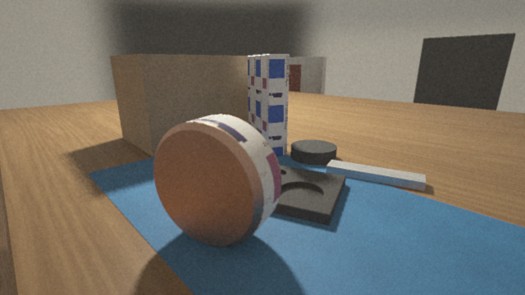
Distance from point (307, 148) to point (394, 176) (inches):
4.1
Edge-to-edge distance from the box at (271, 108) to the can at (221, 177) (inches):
5.9
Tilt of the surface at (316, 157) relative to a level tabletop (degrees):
90
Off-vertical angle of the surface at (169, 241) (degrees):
90
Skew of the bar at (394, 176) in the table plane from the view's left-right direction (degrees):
28
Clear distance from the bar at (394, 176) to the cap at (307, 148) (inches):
0.3
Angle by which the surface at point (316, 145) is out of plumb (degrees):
90
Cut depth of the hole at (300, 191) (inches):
0.2
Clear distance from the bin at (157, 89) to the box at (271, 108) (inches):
0.6
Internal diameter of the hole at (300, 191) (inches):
1.6
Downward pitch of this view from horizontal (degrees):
17
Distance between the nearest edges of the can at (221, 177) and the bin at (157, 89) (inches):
6.3
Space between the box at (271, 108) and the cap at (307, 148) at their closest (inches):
0.2
